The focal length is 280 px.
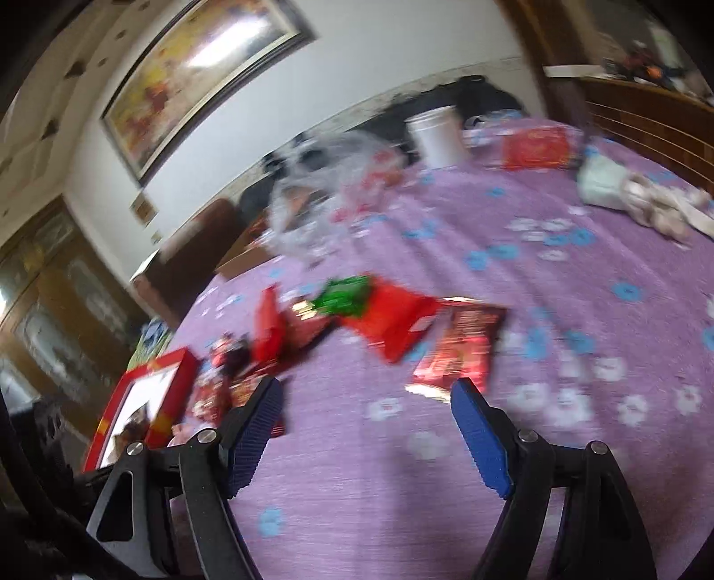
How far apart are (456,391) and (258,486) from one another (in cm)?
15.9

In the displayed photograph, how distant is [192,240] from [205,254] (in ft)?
0.418

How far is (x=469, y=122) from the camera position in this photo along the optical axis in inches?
44.43

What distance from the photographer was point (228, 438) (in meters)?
0.071

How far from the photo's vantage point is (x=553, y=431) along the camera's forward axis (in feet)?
0.342

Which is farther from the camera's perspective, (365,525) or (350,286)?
(350,286)

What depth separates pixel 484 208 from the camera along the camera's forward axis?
277mm

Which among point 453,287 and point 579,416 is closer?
point 579,416

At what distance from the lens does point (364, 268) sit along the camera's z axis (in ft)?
0.985

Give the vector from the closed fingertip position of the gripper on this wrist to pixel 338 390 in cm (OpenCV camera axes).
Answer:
(-2.0, 2.5, 6.7)

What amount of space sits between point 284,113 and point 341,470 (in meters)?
1.889

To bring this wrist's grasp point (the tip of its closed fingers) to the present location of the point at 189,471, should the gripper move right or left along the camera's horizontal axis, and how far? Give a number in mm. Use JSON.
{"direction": "left", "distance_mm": 48}

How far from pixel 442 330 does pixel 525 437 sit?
0.126 m

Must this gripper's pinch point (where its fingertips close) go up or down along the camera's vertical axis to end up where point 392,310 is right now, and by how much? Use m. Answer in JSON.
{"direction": "up", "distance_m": 0.034}

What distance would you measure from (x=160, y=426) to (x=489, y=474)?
1.110ft

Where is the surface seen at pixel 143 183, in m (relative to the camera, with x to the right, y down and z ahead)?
(-1.956, -1.099, 1.658)

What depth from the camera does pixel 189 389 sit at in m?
0.302

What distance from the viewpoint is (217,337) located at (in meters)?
0.368

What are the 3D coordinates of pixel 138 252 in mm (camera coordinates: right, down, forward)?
(-2430, -590, 2178)

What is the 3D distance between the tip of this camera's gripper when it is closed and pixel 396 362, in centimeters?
6.5

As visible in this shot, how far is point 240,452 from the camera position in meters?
0.070

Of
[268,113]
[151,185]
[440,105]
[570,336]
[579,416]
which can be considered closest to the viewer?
[579,416]

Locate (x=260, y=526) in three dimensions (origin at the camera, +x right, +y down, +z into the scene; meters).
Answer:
(-0.069, 0.147, 0.131)

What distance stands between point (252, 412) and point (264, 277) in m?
0.384

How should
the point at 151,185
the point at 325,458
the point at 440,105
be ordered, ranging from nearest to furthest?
1. the point at 325,458
2. the point at 440,105
3. the point at 151,185

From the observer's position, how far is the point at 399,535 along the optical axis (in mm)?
102

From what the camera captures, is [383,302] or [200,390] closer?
[383,302]
